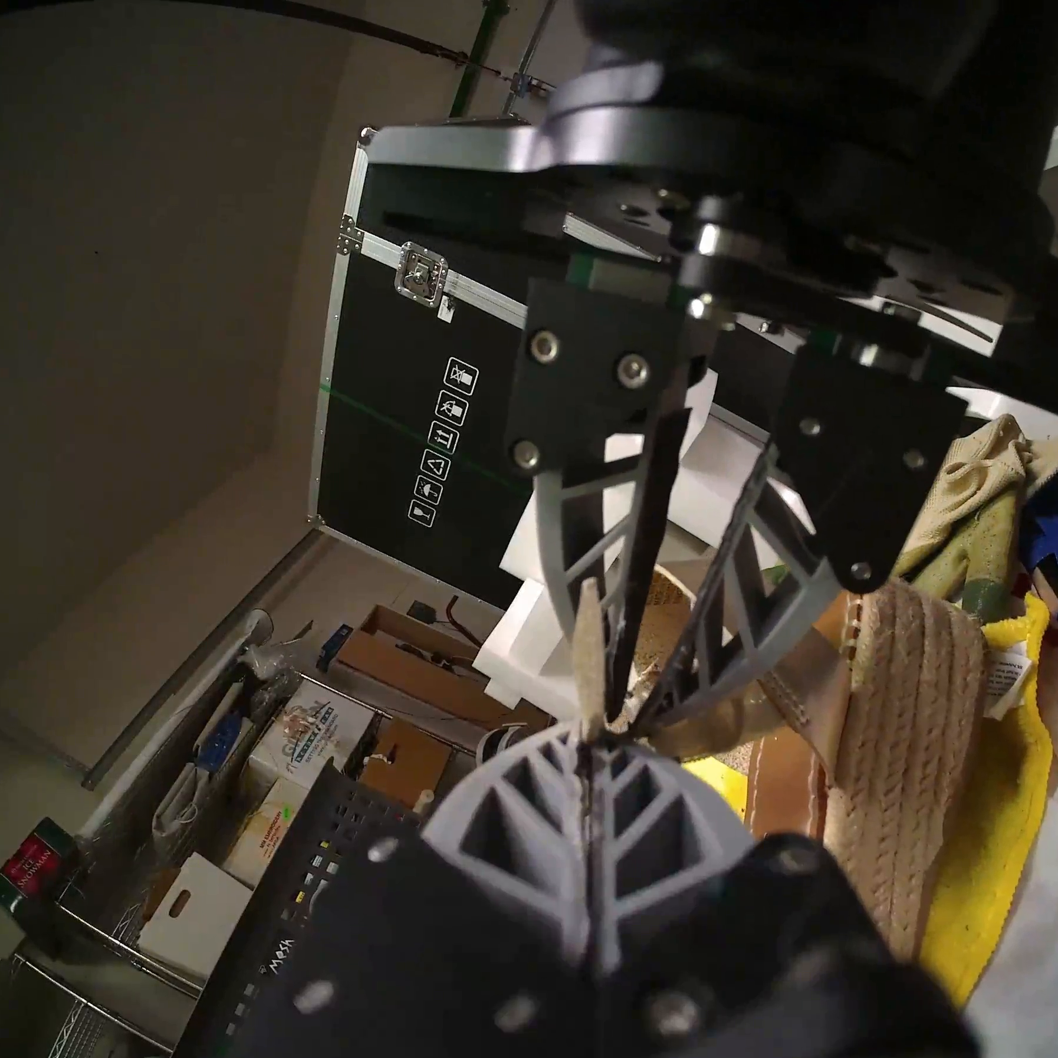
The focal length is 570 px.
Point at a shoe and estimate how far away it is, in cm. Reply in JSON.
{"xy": [900, 735], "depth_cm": 17.7}
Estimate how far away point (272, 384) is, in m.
3.33
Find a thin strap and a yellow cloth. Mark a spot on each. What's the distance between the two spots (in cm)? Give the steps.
Thin strap: at (588, 644), depth ≈ 11.5 cm
Yellow cloth: at (999, 818), depth ≈ 17.9 cm
Offset in the image plane ≈ 15.7 cm
Depth offset = 17.9 − 11.5 = 6.4 cm
Distance = √(offset in the image plane² + depth offset²) = √(15.7² + 6.4²) = 17.0 cm
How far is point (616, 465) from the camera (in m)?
0.11
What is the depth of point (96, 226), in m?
1.73
